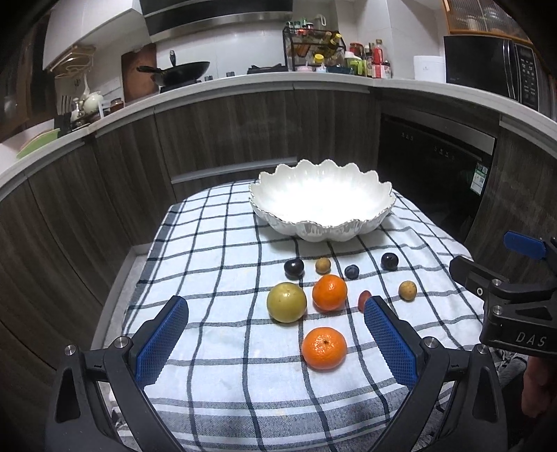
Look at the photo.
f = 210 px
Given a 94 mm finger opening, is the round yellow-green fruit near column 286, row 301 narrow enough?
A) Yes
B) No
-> A
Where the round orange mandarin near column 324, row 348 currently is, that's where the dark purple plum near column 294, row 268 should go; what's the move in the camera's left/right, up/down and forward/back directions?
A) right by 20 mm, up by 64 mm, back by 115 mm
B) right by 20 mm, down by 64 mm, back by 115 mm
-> B
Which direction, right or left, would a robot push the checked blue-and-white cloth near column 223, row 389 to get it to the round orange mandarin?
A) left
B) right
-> B
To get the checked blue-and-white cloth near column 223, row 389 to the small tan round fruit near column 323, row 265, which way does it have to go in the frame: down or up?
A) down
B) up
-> B
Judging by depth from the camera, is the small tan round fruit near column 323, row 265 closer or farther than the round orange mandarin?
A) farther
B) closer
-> A
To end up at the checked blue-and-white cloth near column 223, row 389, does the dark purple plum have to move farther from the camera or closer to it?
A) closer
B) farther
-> A
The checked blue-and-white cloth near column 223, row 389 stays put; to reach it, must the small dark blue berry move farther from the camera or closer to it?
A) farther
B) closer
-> B
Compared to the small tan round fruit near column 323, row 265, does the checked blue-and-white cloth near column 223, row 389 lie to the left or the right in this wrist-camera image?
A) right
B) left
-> B
